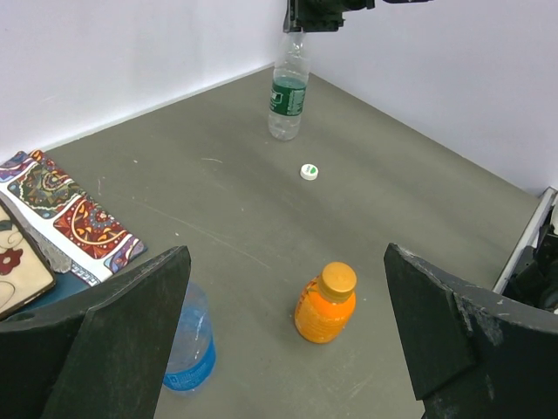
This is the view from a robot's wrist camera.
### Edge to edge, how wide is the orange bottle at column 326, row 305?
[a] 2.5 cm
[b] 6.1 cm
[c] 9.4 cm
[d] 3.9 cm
b

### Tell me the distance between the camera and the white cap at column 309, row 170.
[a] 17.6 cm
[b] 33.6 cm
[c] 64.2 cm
c

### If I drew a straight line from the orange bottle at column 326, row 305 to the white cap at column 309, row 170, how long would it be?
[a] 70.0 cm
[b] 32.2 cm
b

